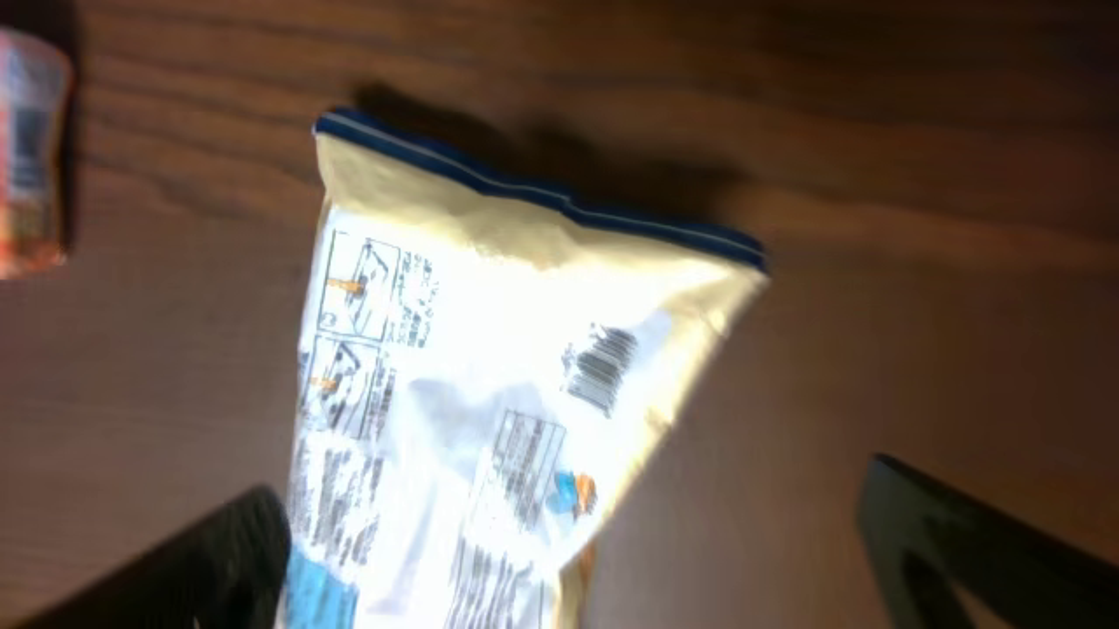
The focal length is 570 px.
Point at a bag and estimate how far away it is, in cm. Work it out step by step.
Position in the image: (472, 402)
Endpoints: (300, 367), (687, 395)
Size in the image = √((687 − 300)² + (395 − 367)²) = 388 px
Actual size ≈ 11.4 cm
Distance from the camera = focal length × actual size ÷ size in the image = 570 × 11.4 ÷ 388 = 16.7 cm
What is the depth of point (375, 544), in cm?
18.6
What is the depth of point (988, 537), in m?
0.066
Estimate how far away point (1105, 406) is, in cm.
19.9
